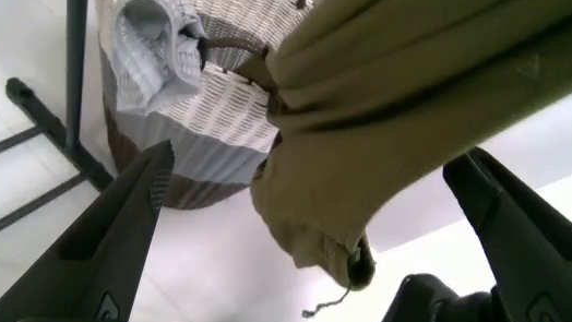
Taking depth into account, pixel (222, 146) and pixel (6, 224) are 44.6 centimetres apart.
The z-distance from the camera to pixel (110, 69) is 58.0 centimetres.
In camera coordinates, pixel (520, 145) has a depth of 62.8 centimetres.
